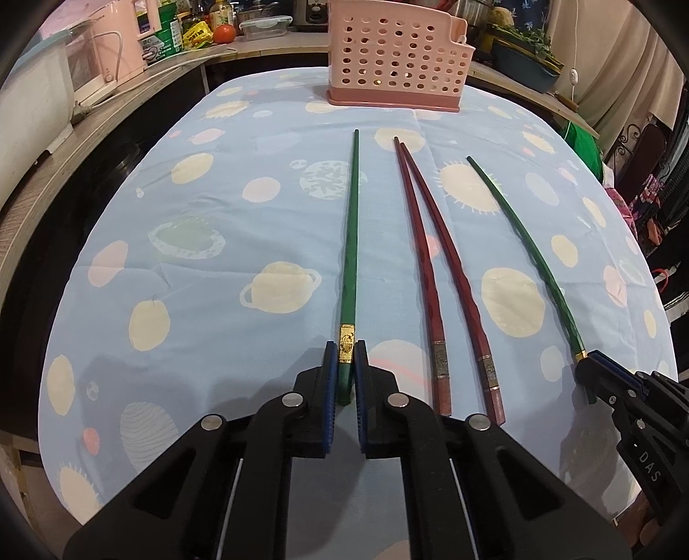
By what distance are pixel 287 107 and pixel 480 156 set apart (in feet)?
0.757

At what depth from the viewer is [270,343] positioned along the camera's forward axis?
0.129 metres

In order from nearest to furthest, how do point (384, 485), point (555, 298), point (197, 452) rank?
point (197, 452) < point (384, 485) < point (555, 298)

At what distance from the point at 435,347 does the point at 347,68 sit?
0.305m

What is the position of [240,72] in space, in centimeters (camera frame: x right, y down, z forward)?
(-25.6, -50.2, 46.0)

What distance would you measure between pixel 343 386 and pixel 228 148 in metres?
0.234

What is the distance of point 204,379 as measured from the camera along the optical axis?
0.380 feet

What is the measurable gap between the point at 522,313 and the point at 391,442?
128 mm

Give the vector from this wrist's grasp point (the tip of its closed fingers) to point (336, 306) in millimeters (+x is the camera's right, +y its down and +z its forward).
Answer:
(-4, -20, 10)

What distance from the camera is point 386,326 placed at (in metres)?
0.136

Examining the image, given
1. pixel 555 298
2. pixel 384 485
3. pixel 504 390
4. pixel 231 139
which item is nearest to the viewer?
pixel 384 485

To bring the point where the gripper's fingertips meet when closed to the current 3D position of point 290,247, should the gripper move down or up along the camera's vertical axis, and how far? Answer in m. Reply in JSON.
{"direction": "up", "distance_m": 0.054}

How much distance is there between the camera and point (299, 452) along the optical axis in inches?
2.60

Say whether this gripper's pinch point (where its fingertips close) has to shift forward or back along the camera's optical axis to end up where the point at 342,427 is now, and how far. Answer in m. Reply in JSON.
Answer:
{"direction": "back", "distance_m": 0.021}

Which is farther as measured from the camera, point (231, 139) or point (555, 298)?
point (231, 139)

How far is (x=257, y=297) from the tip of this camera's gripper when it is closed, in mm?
55

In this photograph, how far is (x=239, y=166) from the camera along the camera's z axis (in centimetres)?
20.2

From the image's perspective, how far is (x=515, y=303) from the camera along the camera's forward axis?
0.475 feet

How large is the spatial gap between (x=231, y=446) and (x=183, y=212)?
17.6cm

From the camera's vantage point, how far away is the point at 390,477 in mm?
97

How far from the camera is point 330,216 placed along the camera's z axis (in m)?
0.173

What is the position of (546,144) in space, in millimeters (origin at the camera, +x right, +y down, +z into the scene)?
(317, -213, 286)

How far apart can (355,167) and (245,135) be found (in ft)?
0.424

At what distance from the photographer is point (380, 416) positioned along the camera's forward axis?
0.075 metres

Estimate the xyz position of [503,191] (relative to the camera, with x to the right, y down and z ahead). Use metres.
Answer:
(0.143, -0.079, 0.200)

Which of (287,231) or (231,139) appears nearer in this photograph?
(287,231)

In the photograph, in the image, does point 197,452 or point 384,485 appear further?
point 384,485
